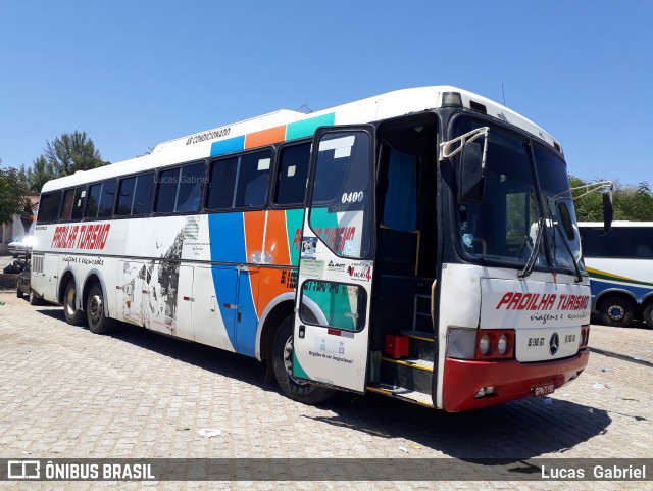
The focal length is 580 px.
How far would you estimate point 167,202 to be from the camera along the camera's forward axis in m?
9.48

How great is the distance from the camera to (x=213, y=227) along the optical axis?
8.24 m

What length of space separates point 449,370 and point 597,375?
621cm

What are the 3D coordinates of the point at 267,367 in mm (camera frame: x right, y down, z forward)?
(-742, 1549, 7367)

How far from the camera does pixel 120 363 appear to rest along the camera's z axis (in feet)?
29.3

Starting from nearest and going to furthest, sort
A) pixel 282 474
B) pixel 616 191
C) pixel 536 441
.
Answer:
pixel 282 474 → pixel 536 441 → pixel 616 191

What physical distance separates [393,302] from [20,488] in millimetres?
3678

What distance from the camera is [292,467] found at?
15.8 feet

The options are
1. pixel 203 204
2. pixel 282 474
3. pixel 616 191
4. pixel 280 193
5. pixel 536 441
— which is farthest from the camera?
pixel 616 191

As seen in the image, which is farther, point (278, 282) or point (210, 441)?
point (278, 282)

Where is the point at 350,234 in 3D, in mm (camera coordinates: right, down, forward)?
(246, -115, 5977)

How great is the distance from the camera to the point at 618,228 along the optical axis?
18766 mm

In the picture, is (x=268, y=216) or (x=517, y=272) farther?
(x=268, y=216)

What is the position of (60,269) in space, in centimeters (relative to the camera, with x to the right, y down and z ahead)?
(-600, 55, 1316)

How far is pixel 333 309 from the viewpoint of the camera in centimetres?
598

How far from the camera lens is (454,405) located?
499cm

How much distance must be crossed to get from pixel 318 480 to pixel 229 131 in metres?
5.57

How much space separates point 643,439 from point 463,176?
3688mm

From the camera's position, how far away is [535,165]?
600 cm

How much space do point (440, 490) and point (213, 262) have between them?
15.4ft

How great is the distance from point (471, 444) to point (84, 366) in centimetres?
570

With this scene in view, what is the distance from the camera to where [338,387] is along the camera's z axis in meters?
5.89

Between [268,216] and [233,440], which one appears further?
[268,216]
